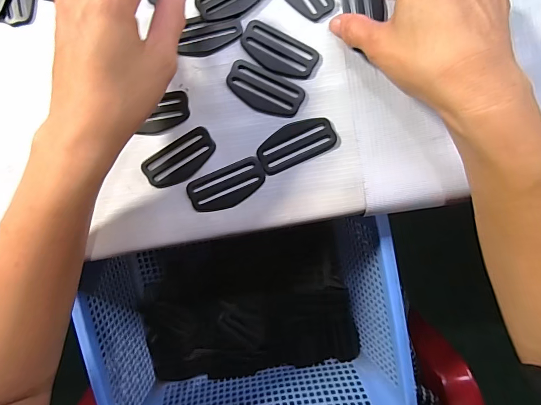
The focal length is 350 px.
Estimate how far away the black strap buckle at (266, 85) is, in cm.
26.8
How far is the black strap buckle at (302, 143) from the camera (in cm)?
26.8
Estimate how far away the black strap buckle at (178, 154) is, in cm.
27.4
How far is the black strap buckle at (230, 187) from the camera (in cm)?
27.1
